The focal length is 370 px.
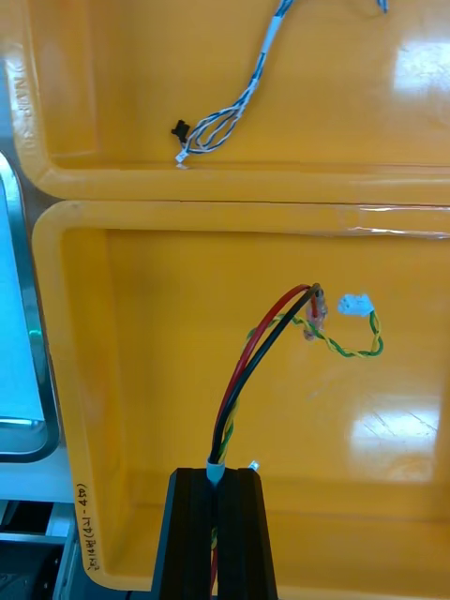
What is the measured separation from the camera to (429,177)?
184 millimetres

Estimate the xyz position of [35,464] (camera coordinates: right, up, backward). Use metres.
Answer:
(-0.173, -0.157, -0.348)

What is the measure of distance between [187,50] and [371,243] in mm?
173

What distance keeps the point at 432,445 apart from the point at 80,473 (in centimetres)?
28.5

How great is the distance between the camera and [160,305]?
11.08 inches

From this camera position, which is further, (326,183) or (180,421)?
(180,421)

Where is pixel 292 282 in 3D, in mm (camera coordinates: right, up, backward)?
(55, 12, -270)

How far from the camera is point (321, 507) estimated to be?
33.9 cm

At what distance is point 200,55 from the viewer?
0.737 ft

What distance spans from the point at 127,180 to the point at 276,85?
0.379 ft

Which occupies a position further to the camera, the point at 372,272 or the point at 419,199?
the point at 372,272

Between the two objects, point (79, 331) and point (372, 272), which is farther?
point (372, 272)

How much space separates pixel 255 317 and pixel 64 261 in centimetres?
14.1

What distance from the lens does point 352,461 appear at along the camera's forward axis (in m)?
0.321

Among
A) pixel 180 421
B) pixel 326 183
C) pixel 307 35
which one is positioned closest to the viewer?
pixel 326 183

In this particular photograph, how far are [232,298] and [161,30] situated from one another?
177 millimetres

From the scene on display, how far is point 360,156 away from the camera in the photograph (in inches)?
9.42

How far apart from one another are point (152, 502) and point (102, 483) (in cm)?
9.4

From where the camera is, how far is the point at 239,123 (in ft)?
0.775

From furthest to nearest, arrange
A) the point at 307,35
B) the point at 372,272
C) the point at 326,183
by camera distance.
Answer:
the point at 372,272 > the point at 307,35 > the point at 326,183

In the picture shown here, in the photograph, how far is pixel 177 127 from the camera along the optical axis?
0.769 feet

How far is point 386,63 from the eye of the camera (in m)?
0.221

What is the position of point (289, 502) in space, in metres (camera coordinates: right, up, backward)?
(0.067, -0.188, -0.340)
